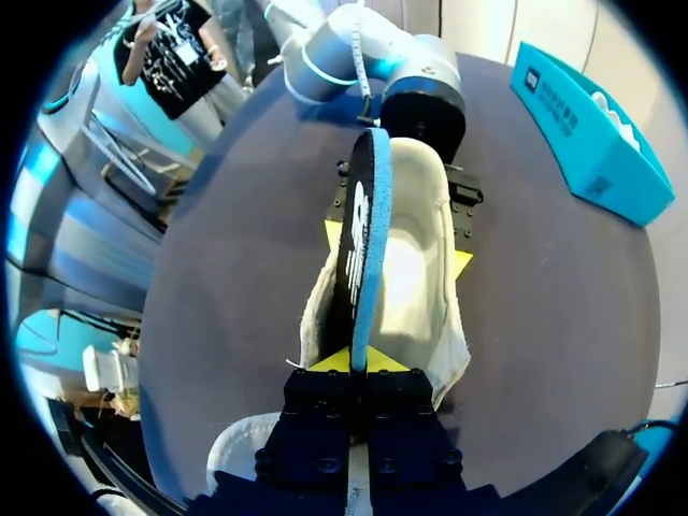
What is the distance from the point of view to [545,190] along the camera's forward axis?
0.222m

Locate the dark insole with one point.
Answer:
(364, 215)

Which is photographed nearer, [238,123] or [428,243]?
[428,243]

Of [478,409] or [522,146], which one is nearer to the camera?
[478,409]

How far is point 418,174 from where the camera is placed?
0.368 feet

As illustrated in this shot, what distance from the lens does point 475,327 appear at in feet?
0.603

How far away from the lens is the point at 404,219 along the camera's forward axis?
0.149 metres

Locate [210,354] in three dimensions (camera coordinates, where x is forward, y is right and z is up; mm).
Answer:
(202, -170, -102)

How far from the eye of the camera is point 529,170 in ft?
0.772

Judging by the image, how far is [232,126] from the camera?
13.86 inches

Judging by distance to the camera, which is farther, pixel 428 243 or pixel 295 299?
pixel 295 299

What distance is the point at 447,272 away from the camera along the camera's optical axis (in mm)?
112

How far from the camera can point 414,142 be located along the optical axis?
3.93 inches

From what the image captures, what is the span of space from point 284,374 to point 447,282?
17.0 centimetres

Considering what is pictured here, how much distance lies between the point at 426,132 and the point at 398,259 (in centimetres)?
10.1

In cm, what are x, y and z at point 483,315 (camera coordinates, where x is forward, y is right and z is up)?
(18.6, 11.6, -4.8)

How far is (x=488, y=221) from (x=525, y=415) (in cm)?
21.4

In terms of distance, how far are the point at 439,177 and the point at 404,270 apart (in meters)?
0.069
